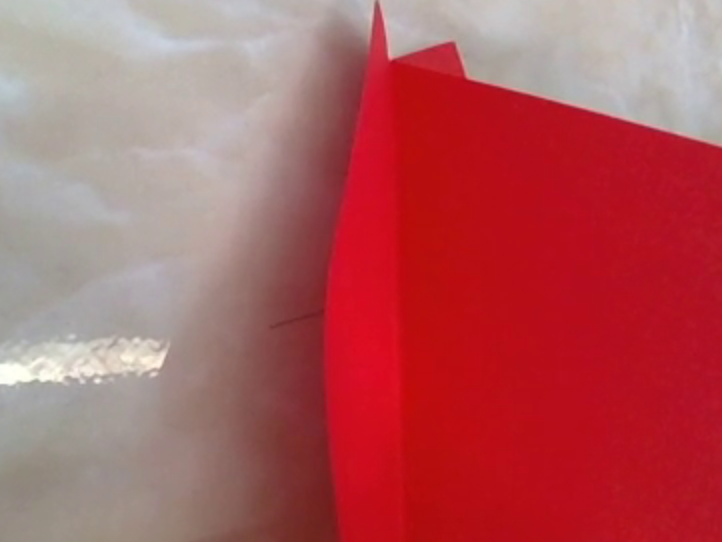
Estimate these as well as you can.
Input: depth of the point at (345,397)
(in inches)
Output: 4.4
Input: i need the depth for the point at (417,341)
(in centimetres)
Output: 10.7
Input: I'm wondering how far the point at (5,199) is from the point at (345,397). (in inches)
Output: 2.0
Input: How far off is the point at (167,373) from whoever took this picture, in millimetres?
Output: 98
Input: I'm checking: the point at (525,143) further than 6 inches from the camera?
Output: No
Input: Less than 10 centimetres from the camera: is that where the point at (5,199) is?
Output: Yes
